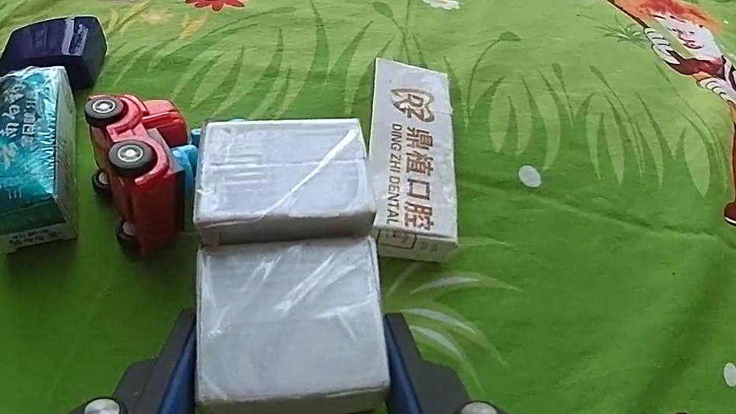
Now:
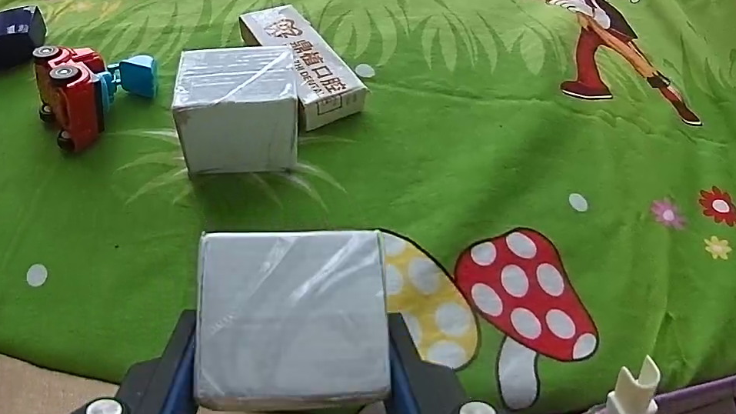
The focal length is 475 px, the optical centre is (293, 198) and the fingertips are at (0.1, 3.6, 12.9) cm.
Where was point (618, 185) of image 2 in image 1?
out of view
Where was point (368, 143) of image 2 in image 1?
[534, 293]
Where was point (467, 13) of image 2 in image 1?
[627, 94]
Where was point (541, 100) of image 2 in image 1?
[709, 234]
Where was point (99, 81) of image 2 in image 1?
[181, 169]
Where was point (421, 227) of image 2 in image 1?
out of view
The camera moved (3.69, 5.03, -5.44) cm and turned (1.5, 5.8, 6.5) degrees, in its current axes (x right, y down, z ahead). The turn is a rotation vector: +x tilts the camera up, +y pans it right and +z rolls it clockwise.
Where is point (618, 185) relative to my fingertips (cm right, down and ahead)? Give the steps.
In image 1: out of view, so can't triangulate
Depth by eye ≈ 18.8 cm
Right of the camera ≈ 15.5 cm
Down from the camera ≈ -0.6 cm
From the fingertips = (right, down, depth) − fingertips = (15.5, -0.6, 18.8) − (0.1, 3.6, 12.9) = (15.4, -4.2, 5.9) cm
Is that point where the fingertips would close? no
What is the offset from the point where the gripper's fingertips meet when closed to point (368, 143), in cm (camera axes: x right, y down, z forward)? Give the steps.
In image 1: (534, 293)
Lens distortion: significant, but it mostly cancels in the depth
Without the rotation = (534, 293) rotated by (-1.5, -5.8, -6.5) degrees = (487, 277)
Parallax in y = 277 − 143 = 134 px
Pixels from centre = 277 − 198 = 79 px
Depth = (focal length × move down − pixels from centre × move ahead) ÷ parallax = (475 × 5.03 − 79 × (-5.44)) ÷ 134 = (2389.25 − (-429.76)) ÷ 134 = 2819.01 ÷ 134 = 21.0 cm
Right of the camera = (x − centre x) × depth ÷ focal length = (368 − 293) × 21.0 ÷ 475 = 3.3 cm
Down from the camera = (y − centre y) × depth ÷ focal length = (143 − 198) × 21.0 ÷ 475 = -2.4 cm
From the fingertips = (right, down, depth) − fingertips = (3.3, -2.4, 21.0) − (0.1, 3.6, 12.9) = (3.2, -6.0, 8.1) cm
Is that point where the fingertips would close? no
